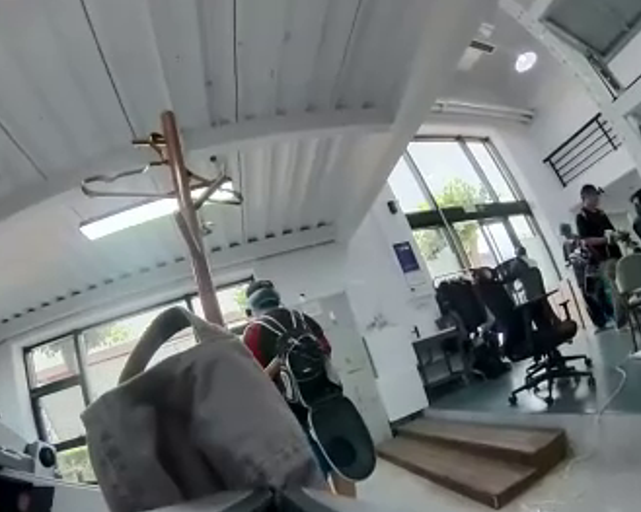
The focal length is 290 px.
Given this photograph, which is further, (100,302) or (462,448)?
(100,302)

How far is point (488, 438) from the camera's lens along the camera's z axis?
1.698 meters

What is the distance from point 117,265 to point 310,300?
2310 mm

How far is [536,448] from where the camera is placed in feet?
4.316

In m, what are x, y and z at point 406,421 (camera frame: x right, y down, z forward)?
(0.996, 1.753, 2.837)

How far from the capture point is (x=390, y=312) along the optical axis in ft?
12.363

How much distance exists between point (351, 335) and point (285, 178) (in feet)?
5.865

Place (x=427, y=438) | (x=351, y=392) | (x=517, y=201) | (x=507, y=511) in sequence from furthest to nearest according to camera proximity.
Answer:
(x=517, y=201) > (x=351, y=392) > (x=427, y=438) > (x=507, y=511)

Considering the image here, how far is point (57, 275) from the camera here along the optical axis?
2.595 meters

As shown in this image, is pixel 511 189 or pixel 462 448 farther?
pixel 511 189

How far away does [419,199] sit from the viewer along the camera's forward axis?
5.295 m

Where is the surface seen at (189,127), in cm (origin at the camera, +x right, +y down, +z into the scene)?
(-89.5, -96.4, 202.8)

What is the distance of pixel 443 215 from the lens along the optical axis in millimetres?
5211

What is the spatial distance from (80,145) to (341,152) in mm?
2211

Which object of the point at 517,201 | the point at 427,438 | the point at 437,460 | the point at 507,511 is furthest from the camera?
the point at 517,201

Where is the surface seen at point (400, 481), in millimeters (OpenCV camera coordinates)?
(677, 1677, 1795)

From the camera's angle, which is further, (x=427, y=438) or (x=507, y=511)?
(x=427, y=438)

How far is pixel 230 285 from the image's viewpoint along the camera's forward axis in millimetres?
3801

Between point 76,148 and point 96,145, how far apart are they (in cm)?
13.7

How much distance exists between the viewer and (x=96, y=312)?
3.092 m

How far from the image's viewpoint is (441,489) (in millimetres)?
1498

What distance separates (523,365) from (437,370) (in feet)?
3.688

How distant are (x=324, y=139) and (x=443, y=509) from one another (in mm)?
2971
